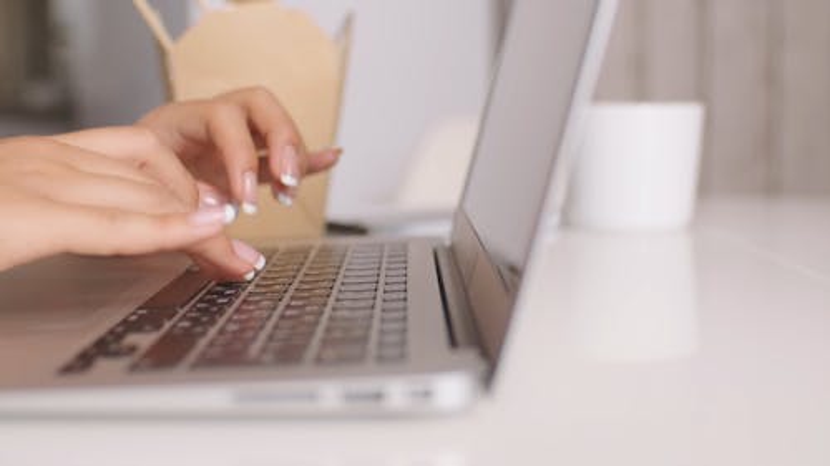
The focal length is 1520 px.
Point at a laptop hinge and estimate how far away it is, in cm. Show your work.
Position in the image: (455, 300)
Edges: (440, 246), (465, 347)
Size in pixels = sqrt((465 - 440)^2 + (347 - 246)^2) = 104 px
True size ≈ 4.3 cm
Distance from the camera = focal length * true size / size in pixels = 1520 * 4.3 / 104 = 62.8 cm
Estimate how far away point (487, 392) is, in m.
0.533
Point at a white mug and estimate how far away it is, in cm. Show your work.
Position in the image: (636, 166)
Edges: (580, 226), (699, 103)
Size in pixels = sqrt((699 - 580)^2 + (226 - 103)^2) = 171 px
True size ≈ 11.6 cm
Distance from the camera = focal length * true size / size in pixels = 1520 * 11.6 / 171 = 103.1 cm
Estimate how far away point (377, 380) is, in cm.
49.7
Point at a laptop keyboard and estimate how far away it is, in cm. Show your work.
Position in the image: (271, 314)
Edges: (62, 370), (404, 291)
Size in pixels = sqrt((404 - 62)^2 + (370 - 291)^2) = 351 px
True size ≈ 14.0 cm
Distance from the camera = focal length * true size / size in pixels = 1520 * 14.0 / 351 = 60.6 cm
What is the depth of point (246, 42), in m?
0.958
